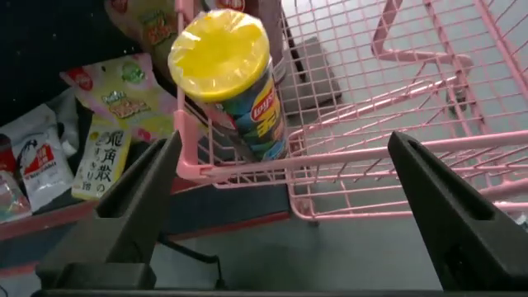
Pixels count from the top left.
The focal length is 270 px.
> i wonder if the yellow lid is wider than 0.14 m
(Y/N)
N
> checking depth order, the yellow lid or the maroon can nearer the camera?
The yellow lid
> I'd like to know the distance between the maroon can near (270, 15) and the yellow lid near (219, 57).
0.146 m
